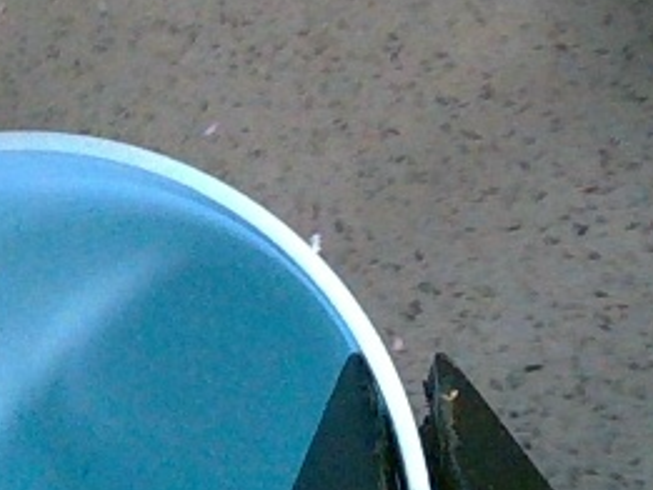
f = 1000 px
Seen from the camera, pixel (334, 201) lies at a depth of 0.225 metres.
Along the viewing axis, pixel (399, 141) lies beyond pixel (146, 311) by 0.068 metres.
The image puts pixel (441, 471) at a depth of 0.084 metres.
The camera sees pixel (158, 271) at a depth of 0.154 metres.
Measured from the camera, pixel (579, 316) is 0.214 metres away.
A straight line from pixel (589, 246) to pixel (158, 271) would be 0.103 metres long.
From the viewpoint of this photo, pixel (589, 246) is 0.217 metres away.
